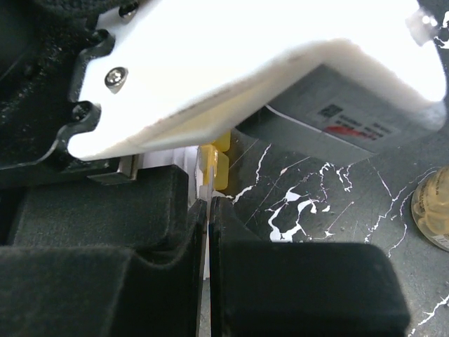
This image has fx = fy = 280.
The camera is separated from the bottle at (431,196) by 14.5 centimetres.
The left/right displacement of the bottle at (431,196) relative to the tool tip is 11.8 centimetres right.
